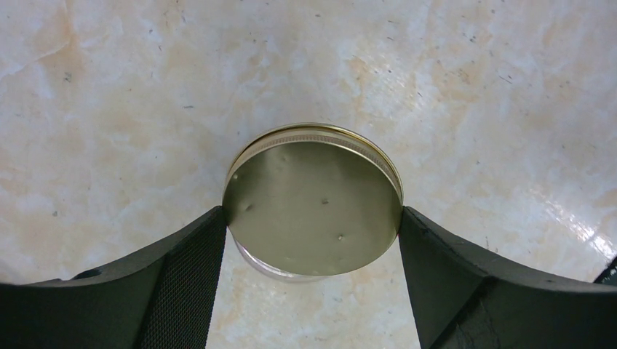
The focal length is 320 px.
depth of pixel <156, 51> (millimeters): 218
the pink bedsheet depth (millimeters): Pink bedsheet not visible.
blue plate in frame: No.
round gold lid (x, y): <313, 200>
